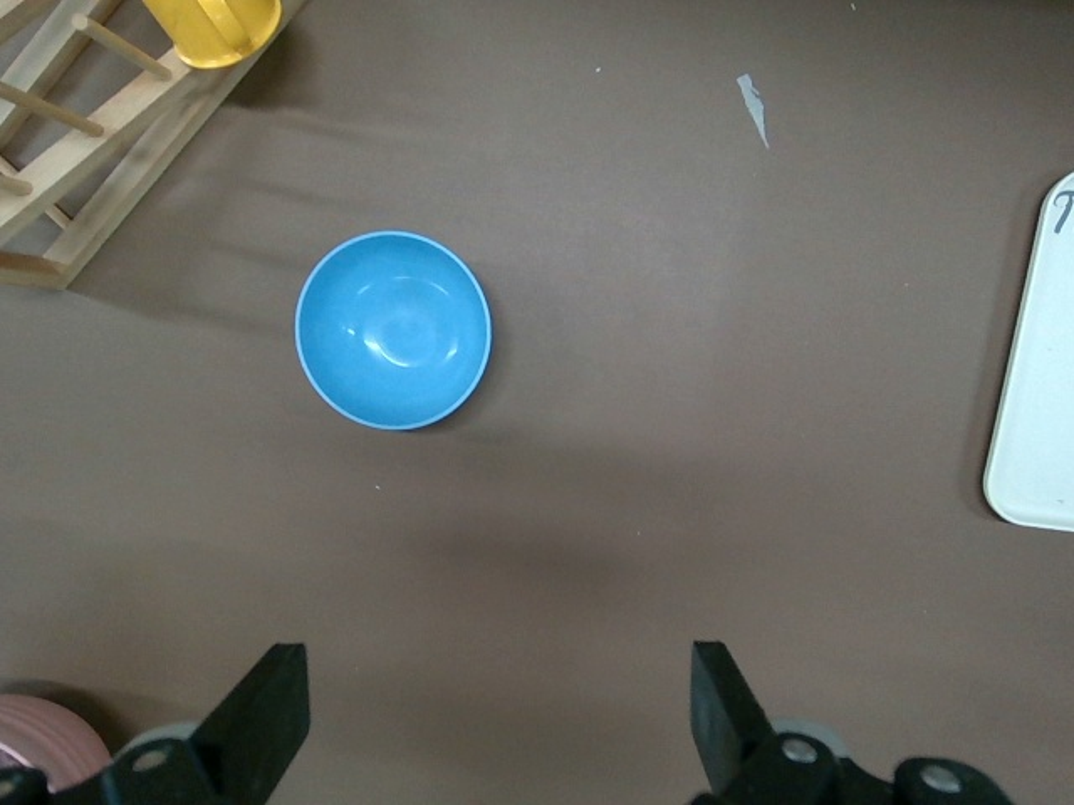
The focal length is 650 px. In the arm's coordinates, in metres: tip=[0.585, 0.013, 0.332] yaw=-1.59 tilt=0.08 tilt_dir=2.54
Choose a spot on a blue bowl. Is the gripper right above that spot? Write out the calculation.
Blue bowl: pixel (393, 329)
Where the gripper would land: (547, 423)
Error right in the image ≈ -0.112 m
Error up in the image ≈ 0.075 m
Image right, in the arm's axes = (cos(yaw), sin(yaw)) = (cos(-1.59), sin(-1.59)) = (-0.019, -1.000)
Image up, in the arm's axes = (-sin(yaw), cos(yaw)) = (1.000, -0.019)
Move = error right × image right + error up × image up = -0.112 × (-0.019, -1.000) + 0.075 × (1.000, -0.019) = (0.077, 0.111) m
New position = tip + move = (0.585, 0.013) + (0.077, 0.111) = (0.662, 0.124) m
Length of the move = √(0.077² + 0.111²) = 0.135 m
Lined up (within 0.02 m)? 0.135 ≥ 0.02, so no
